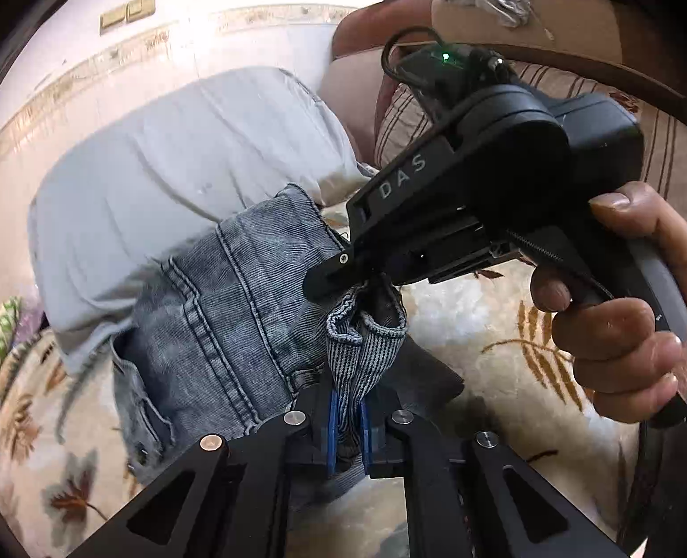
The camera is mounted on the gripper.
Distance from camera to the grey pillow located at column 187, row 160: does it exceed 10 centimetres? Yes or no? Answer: yes
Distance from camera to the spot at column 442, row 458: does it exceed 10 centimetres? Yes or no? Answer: no
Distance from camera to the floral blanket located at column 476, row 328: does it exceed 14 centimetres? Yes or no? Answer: yes
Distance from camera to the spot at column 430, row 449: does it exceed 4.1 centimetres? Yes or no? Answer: yes
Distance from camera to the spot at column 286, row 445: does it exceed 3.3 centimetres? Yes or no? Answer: yes
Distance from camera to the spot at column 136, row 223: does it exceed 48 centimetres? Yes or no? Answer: no
